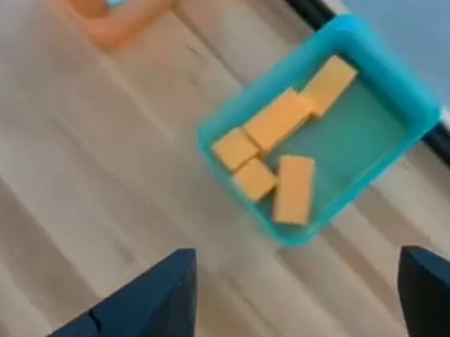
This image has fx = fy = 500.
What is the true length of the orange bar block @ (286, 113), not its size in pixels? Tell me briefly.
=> The actual length of the orange bar block @ (286, 113) is close to 62 millimetres.
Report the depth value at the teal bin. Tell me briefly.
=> The distance between the lens and the teal bin is 486 millimetres.
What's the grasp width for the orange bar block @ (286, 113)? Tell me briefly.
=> The true width of the orange bar block @ (286, 113) is 33 millimetres.
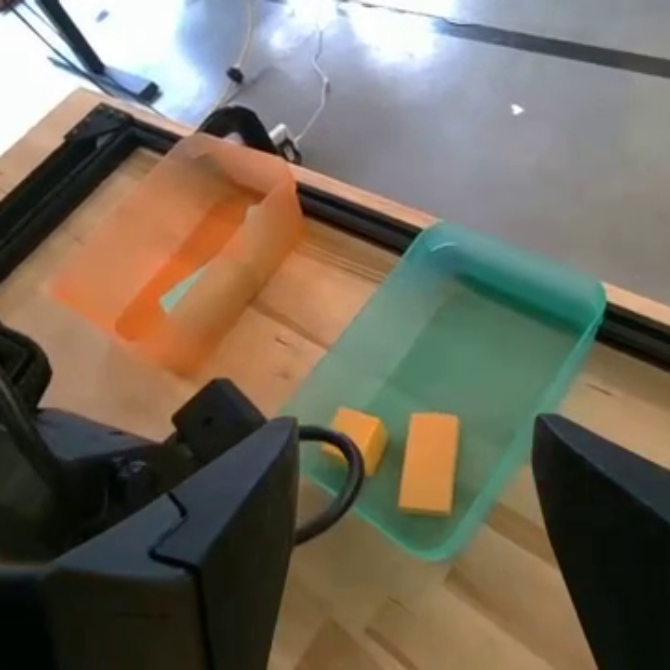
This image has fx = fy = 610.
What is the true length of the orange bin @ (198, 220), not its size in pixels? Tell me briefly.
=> The actual length of the orange bin @ (198, 220) is close to 202 millimetres.
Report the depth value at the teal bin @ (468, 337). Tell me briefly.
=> The distance between the lens and the teal bin @ (468, 337) is 427 millimetres.
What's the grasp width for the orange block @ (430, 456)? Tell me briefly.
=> The true width of the orange block @ (430, 456) is 31 millimetres.
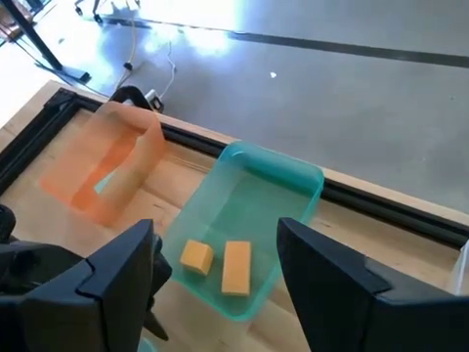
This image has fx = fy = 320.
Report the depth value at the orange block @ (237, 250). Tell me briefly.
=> The distance between the lens and the orange block @ (237, 250) is 384 millimetres.
